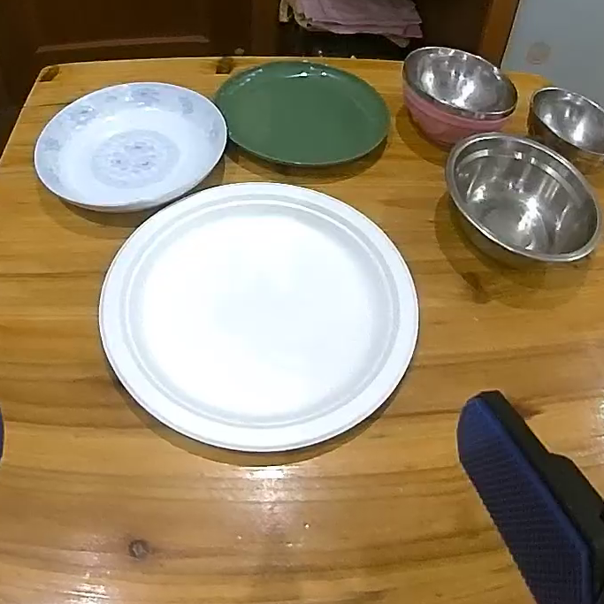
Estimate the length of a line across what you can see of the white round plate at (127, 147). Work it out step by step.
Actual span ≈ 18.0 cm
Edges: (34, 155), (227, 138)
Apparent span = √((227 − 34)² + (155 − 138)²) = 194 px
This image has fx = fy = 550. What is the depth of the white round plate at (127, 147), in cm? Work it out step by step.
Depth = focal length × actual span ÷ apparent span = 550 × 18.0 ÷ 194 = 51.0 cm
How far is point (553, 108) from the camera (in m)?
0.497
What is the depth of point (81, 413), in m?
0.350
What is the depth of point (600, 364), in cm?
35.4
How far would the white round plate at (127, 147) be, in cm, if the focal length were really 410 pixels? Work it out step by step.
Depth = focal length × actual span ÷ apparent span = 410 × 18.0 ÷ 194 = 38.0 cm
